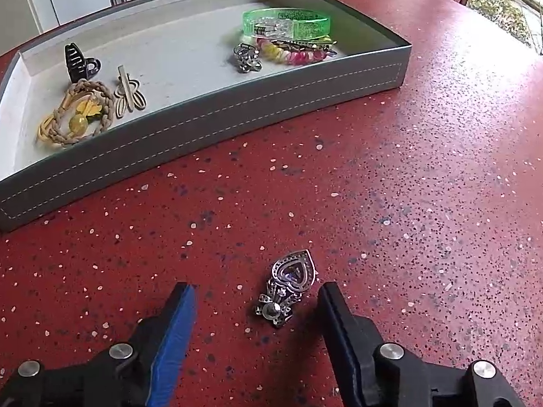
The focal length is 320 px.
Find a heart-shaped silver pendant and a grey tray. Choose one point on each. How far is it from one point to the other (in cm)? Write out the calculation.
Heart-shaped silver pendant: pixel (288, 286), depth ≈ 12.6 cm
Grey tray: pixel (201, 122), depth ≈ 16.2 cm
Difference in the image plane ≈ 8.7 cm
Depth difference = 16.2 − 12.6 = 3.6 cm
Distance = √(difference in the image plane² + depth difference²) = √(8.7² + 3.6²) = 9.4 cm
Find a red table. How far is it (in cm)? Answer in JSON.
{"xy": [461, 216], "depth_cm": 14.9}
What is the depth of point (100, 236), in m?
0.150
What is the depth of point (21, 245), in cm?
14.7
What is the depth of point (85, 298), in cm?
13.1
